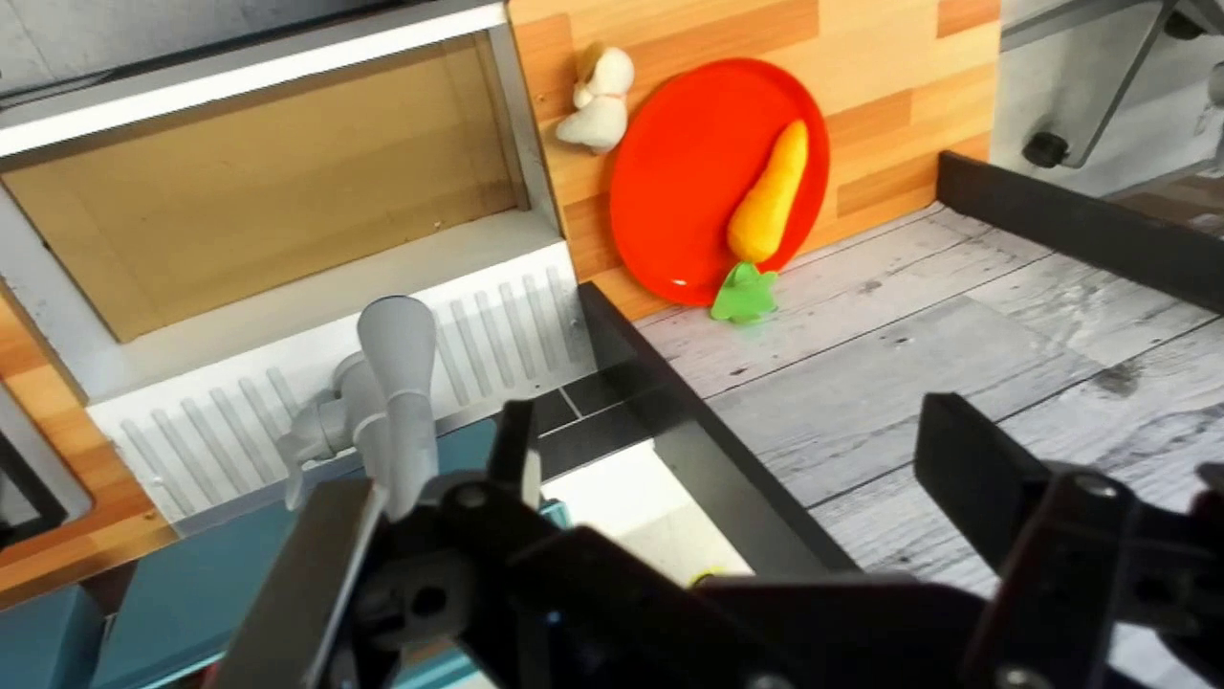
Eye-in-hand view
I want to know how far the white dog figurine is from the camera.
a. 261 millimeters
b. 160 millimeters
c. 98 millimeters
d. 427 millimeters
d
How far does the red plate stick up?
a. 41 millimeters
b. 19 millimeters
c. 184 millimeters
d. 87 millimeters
b
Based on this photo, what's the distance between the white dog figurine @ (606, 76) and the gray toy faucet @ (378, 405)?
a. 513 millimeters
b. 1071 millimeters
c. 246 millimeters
c
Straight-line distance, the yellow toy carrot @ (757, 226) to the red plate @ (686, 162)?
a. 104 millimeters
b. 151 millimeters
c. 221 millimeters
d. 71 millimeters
d
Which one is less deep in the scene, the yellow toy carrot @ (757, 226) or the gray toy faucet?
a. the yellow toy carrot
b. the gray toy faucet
b
